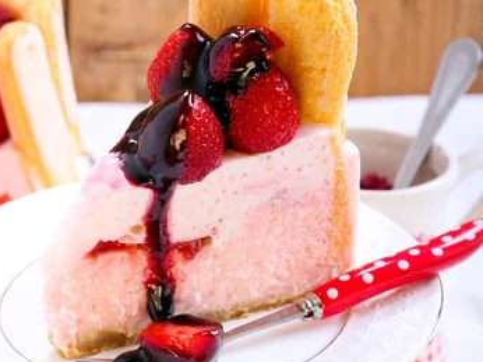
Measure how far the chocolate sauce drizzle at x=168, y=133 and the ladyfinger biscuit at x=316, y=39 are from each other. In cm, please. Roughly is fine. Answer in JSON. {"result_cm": 7}
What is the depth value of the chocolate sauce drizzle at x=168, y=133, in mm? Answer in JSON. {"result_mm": 549}
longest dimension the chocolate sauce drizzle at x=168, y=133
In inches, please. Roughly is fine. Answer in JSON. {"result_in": 4}
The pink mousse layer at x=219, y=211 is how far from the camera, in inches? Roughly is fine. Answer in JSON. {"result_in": 23}
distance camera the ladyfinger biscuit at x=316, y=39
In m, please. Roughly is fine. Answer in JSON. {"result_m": 0.58}
